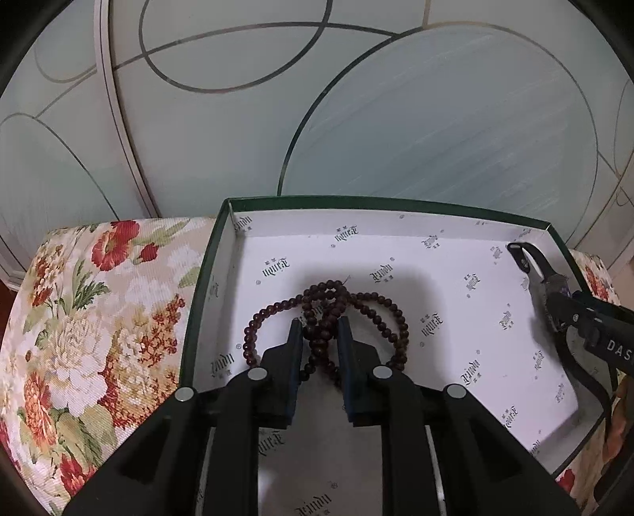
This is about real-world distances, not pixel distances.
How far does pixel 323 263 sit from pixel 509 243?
0.190 metres

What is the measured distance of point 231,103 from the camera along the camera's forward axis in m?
0.148

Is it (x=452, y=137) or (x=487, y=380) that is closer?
(x=487, y=380)

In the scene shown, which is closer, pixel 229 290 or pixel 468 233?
pixel 229 290

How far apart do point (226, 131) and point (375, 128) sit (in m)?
0.121

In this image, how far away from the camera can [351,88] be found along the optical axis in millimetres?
143

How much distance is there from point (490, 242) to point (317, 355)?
193 mm

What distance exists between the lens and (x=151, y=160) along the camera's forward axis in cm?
17.6

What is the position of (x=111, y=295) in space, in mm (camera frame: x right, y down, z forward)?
(-159, 22, 134)

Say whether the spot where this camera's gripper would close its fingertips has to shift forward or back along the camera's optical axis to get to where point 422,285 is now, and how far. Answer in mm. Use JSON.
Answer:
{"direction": "forward", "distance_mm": 26}

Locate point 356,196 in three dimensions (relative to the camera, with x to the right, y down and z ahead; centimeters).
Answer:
(2.5, -4.7, 15.8)

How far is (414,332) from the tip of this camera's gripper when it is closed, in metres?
0.058

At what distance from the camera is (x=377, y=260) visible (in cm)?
16.7

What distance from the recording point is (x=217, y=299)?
0.413 ft

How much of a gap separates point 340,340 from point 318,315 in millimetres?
31

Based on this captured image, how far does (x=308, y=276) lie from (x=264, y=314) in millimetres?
38

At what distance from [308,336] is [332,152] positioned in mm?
149

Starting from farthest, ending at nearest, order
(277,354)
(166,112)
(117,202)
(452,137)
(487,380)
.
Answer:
(117,202)
(452,137)
(166,112)
(487,380)
(277,354)

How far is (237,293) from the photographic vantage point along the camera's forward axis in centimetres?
14.3

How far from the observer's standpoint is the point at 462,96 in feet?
0.445

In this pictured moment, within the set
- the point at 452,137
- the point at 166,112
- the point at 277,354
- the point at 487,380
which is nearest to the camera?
the point at 277,354

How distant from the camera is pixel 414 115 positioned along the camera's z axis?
15.8 centimetres

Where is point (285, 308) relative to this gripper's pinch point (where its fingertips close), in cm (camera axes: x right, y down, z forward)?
(-1.9, -1.1, 0.6)

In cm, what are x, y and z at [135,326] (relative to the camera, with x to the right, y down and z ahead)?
(-12.2, 3.9, 12.3)

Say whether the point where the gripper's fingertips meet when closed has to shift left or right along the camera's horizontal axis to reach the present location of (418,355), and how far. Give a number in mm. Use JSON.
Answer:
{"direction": "right", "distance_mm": 57}

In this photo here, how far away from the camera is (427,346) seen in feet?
0.426

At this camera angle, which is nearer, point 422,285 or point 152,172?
point 422,285
